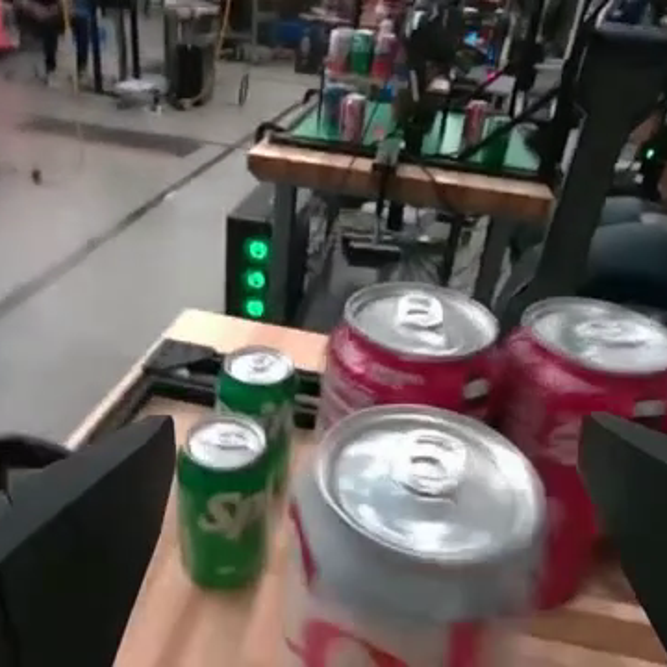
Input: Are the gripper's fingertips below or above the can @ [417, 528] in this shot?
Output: In the shot, the gripper's fingertips are above the can @ [417, 528].
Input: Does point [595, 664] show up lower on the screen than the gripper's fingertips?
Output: Yes.
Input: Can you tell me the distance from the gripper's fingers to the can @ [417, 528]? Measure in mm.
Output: 35 mm, roughly.
